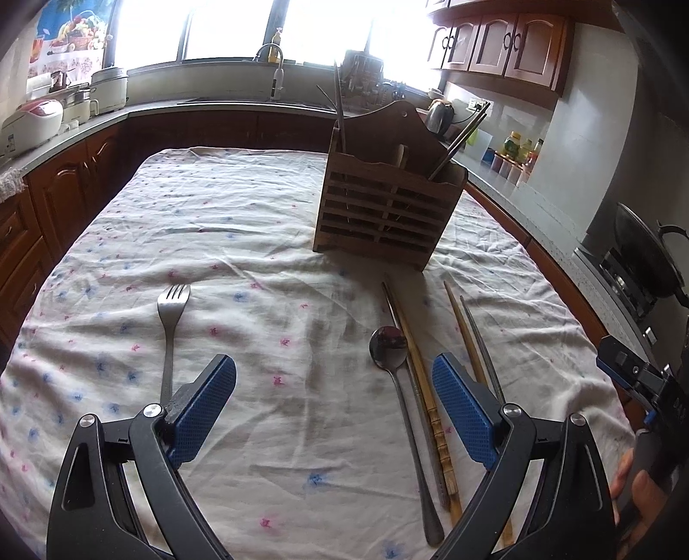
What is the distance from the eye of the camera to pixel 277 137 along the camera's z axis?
43.65 inches

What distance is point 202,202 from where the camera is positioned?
0.34 meters

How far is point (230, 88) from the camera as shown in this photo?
1294 millimetres

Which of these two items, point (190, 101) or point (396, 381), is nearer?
point (396, 381)

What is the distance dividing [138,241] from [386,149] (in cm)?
31.1

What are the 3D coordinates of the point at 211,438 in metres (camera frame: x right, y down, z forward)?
(-0.076, 0.099, 0.135)

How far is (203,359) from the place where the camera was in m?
0.17

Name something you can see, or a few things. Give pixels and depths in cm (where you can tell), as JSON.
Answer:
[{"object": "stove", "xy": [623, 281]}, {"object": "metal chopstick", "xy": [480, 340], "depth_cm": 24.7}, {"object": "steel fork", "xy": [170, 322], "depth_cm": 18.4}, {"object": "rice cooker", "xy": [32, 122]}, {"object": "slatted wooden utensil holder", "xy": [387, 203], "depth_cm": 26.3}, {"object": "steel spoon", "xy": [394, 365], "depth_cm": 20.5}]

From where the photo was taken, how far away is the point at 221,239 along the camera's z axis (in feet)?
0.93

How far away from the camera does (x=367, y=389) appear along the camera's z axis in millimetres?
188

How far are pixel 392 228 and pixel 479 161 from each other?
1147 millimetres

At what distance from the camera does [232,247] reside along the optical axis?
0.28m

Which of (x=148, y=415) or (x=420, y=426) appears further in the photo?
(x=420, y=426)

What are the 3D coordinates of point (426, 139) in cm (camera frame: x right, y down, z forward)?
(11.2, -16.9, 26.7)

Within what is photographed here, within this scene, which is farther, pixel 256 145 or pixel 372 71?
pixel 372 71

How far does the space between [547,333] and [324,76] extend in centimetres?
177.0

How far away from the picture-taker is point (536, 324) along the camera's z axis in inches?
11.37

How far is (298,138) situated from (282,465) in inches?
50.47
